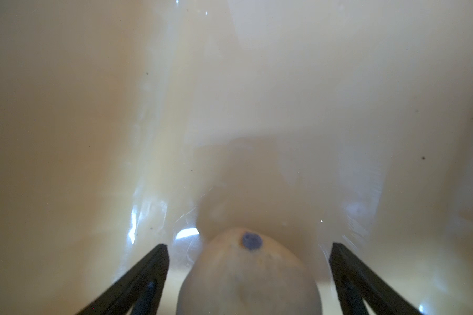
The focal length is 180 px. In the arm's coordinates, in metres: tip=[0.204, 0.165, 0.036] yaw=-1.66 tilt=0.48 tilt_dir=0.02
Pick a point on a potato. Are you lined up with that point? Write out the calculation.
Potato: at (245, 281)
Going straight down, the gripper lands at: (250, 257)
Gap right in the picture ≈ 0.000 m
Gap up in the picture ≈ 0.001 m
Picture right, in the arm's axes = (cos(yaw), sin(yaw)) = (cos(-1.66), sin(-1.66)) = (-0.089, -0.996)
Picture up, in the arm's axes = (-sin(yaw), cos(yaw)) = (0.996, -0.089)
Move = gap right * picture right + gap up * picture up = 0.000 * (-0.089, -0.996) + 0.001 * (0.996, -0.089) = (0.001, 0.000) m
Target = tip + move = (0.204, 0.165) + (0.001, 0.000) = (0.205, 0.165) m
Length of the move = sqrt(0.001^2 + 0.000^2) = 0.001 m
Lined up (within 0.02 m)? 0.001 < 0.02, so yes
